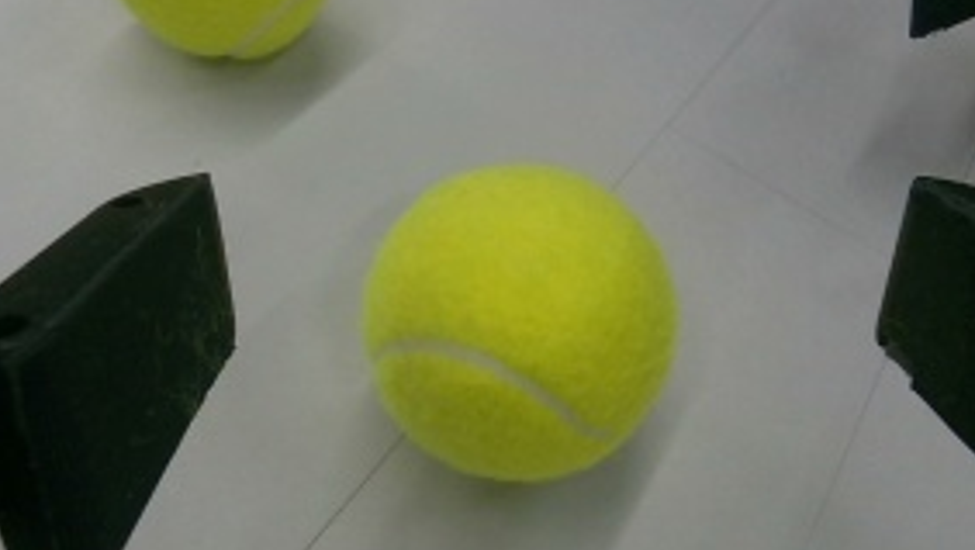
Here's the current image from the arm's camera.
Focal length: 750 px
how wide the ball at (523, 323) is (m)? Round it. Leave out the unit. 0.06
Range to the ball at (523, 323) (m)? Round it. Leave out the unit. 0.13
